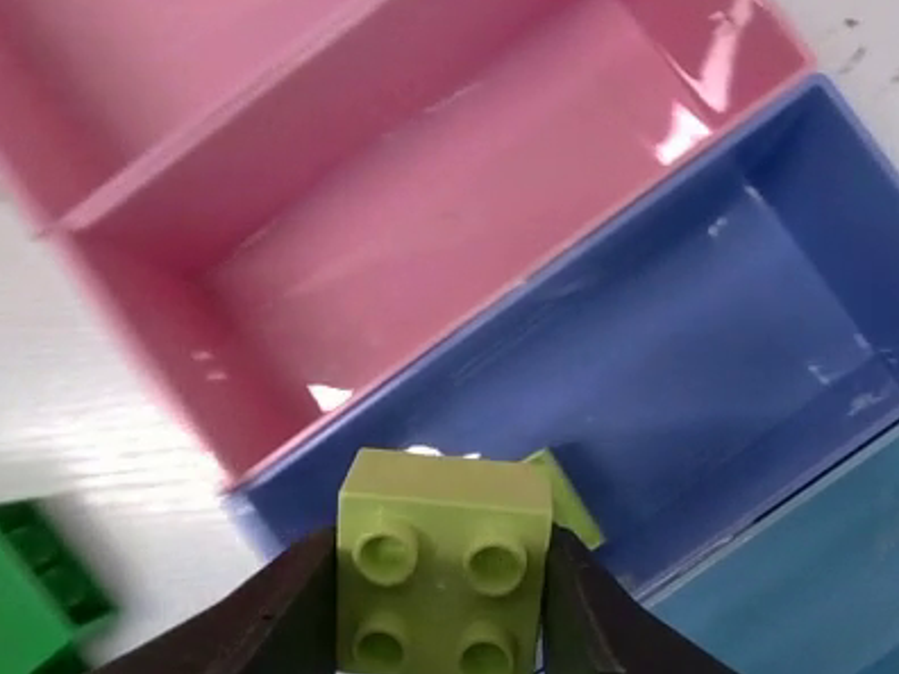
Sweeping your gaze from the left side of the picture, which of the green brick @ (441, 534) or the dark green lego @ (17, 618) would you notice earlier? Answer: the dark green lego
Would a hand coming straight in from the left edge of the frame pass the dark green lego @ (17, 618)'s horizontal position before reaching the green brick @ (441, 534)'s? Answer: yes
